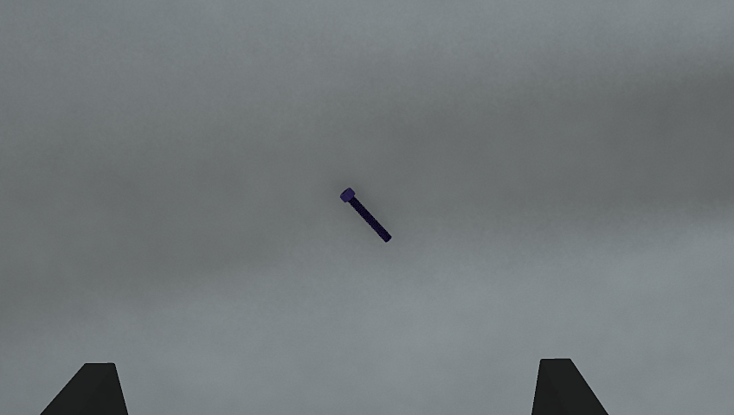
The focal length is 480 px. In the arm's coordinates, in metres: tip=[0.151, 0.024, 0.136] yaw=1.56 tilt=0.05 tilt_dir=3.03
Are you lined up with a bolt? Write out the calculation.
Bolt: at (364, 213)
Where the gripper would land: (343, 234)
Error right in the image ≈ 0.009 m
Error up in the image ≈ 0.012 m
Image right, in the arm's axes = (cos(yaw), sin(yaw)) = (cos(1.56), sin(1.56)) = (0.011, 1.000)
Image up, in the arm's axes = (-sin(yaw), cos(yaw)) = (-1.000, 0.011)
Move = error right · image right + error up · image up = 0.009 · (0.011, 1.000) + 0.012 · (-1.000, 0.011) = (-0.012, 0.009) m
Goal = tip + move = (0.151, 0.024) + (-0.012, 0.009) = (0.139, 0.033) m
Distance to move = √((-0.012)² + 0.009²) = 0.015 m
Lined up (within 0.02 m)? 0.015 < 0.02, so yes
